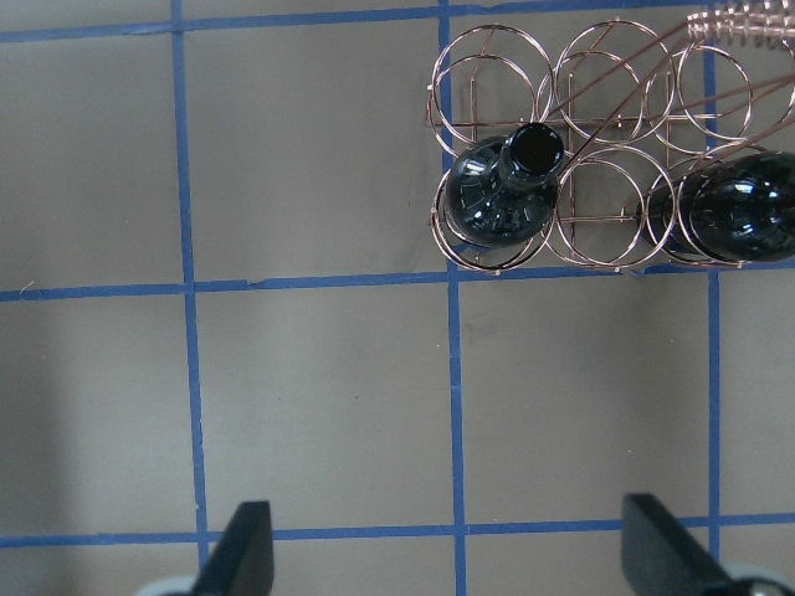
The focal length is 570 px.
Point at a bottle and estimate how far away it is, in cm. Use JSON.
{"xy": [506, 162], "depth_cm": 27.8}
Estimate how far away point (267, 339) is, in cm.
53.3
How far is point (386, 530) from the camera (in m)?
0.541
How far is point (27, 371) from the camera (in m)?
0.539
